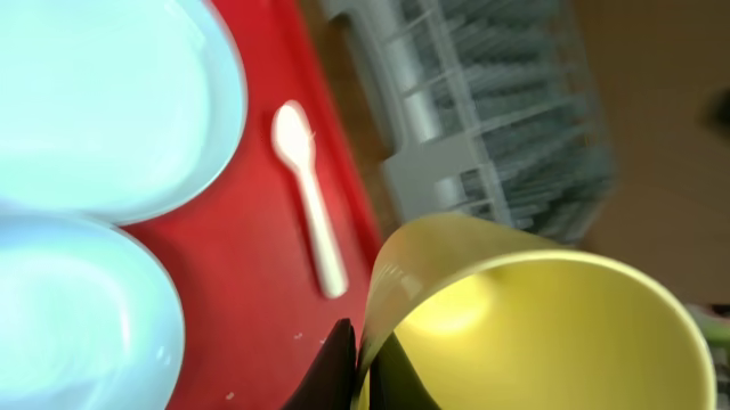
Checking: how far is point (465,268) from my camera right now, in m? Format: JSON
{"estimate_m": 0.076}
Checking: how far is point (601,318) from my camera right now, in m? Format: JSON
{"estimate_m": 0.103}
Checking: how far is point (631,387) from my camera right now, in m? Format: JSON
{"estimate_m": 0.097}
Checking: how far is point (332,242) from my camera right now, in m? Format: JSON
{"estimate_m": 0.303}
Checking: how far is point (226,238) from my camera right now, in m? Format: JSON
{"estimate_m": 0.250}
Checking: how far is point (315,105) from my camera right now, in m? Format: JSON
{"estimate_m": 0.323}
